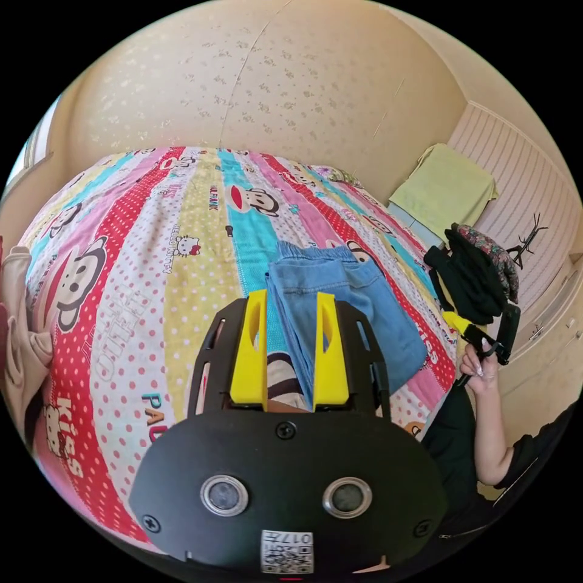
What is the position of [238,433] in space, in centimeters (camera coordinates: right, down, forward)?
(-1.8, 4.4, 4.4)

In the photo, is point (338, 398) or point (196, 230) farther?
point (196, 230)

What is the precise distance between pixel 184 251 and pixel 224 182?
48.1 centimetres

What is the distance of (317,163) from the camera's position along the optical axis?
149.6 cm

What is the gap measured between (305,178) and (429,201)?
2.02 metres

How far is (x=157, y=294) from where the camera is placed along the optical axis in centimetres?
23.3

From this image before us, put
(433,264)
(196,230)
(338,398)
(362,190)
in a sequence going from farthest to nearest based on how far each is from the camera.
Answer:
(362,190)
(433,264)
(196,230)
(338,398)

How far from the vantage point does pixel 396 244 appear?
0.84 m

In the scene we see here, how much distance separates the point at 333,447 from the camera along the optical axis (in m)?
0.04

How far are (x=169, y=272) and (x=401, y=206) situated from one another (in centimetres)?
291.5

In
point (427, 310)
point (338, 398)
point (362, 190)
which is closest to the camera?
point (338, 398)

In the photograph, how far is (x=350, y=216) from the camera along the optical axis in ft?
2.60

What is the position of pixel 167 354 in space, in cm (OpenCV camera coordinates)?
(-17.2, 7.7, 19.0)

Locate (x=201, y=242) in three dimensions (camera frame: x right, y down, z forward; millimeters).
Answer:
(-207, -126, 341)

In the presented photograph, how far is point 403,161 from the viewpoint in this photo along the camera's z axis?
5.485 ft

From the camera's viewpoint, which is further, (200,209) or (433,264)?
(433,264)

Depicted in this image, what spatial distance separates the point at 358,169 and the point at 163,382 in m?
2.47

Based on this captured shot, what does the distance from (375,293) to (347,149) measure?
1.98 m

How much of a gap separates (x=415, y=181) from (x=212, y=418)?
3.14m

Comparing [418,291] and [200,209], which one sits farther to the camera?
[418,291]

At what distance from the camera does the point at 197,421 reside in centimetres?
4.5

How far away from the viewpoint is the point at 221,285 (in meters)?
0.30

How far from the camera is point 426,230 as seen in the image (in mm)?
1851
